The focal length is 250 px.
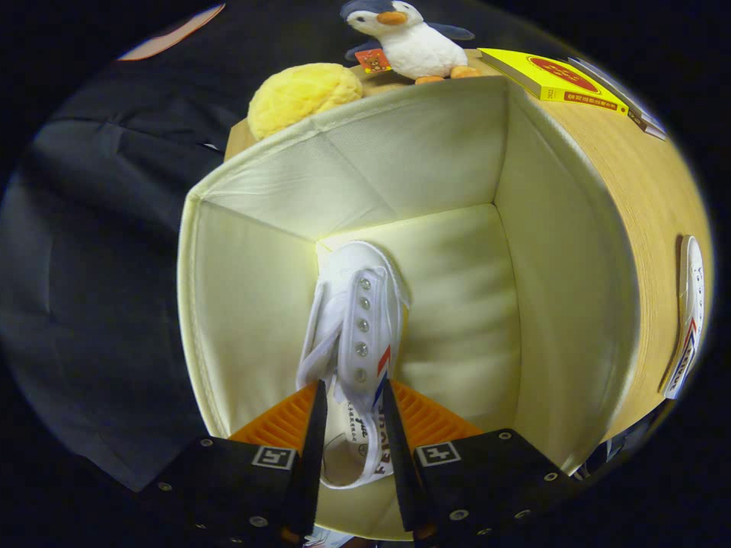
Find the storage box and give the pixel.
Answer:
(433, 152)

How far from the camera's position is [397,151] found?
12.4 centimetres

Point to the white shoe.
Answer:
(353,320)

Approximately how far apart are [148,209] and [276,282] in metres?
0.733

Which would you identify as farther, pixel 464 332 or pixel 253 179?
pixel 464 332

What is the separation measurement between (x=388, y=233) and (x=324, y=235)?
0.063m

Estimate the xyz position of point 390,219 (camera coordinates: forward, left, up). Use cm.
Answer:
(22.7, -2.3, 5.8)

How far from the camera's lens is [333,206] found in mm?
184

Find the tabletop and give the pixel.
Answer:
[646, 251]

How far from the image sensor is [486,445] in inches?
2.20

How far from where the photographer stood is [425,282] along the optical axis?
0.228 metres

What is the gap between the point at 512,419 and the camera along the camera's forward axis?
0.623ft

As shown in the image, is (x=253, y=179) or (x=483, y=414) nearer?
(x=253, y=179)

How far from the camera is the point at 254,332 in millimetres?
155

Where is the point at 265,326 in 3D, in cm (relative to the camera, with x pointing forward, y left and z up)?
(16.6, 7.2, -4.3)

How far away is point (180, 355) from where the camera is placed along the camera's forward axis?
505mm

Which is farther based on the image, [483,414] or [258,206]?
[483,414]

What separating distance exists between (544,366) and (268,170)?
232 millimetres

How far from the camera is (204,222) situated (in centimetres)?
13.4

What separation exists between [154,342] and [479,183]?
744 mm
